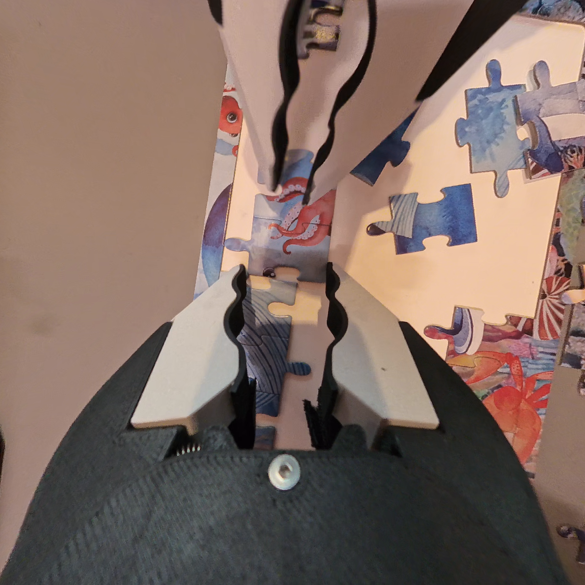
[request] depth from camera for pixel (398, 202)
Use a full sentence.
[reply] The camera is separated from pixel (398, 202) by 15.2 cm.
[request] What is the depth value of pixel (299, 41)? Use a full sentence.
[reply] From the viewpoint of this photo, pixel (299, 41) is 15.0 cm away.
[request] I want to know how far pixel (513, 544) is from the camera. Use a full sentence.
[reply] The distance between the lens and pixel (513, 544) is 4.4 cm.
[request] Report the depth value at the orange crab at pixel (518, 395). Use a full sentence.
[reply] In camera coordinates, the orange crab at pixel (518, 395) has a depth of 15.6 cm.
[request] Is the distance from the camera to pixel (415, 312) greater than the distance to pixel (409, 399)? (yes/no)
[reply] Yes
